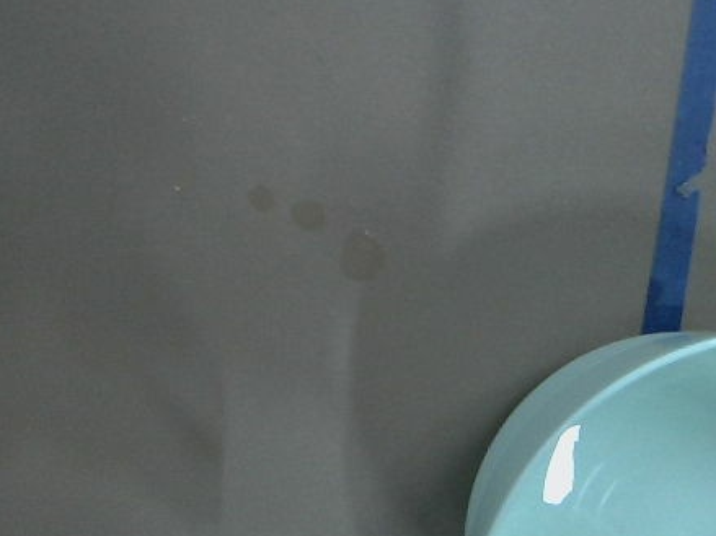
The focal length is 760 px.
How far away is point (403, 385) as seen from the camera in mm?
187

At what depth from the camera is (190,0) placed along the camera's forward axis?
16.9cm

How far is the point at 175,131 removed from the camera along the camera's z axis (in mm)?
174

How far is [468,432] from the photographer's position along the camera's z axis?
190 mm

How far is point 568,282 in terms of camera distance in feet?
0.611

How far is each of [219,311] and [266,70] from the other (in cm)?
5.8

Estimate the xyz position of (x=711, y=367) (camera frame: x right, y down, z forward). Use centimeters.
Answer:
(8.7, 2.4, 18.5)

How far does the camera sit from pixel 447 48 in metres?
0.175

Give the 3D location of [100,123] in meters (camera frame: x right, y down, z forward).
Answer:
(-0.059, -0.033, 0.172)

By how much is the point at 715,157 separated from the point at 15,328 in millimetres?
173

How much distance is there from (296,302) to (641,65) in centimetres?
10.1

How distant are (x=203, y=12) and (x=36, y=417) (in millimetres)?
102

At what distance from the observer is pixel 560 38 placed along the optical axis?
17.6 cm

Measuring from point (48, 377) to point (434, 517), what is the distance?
0.100 meters

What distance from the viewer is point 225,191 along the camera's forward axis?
0.177 metres

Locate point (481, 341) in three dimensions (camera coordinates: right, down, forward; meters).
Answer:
(0.031, 0.018, 0.187)

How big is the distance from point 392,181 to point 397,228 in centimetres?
1.1

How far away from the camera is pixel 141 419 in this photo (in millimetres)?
184
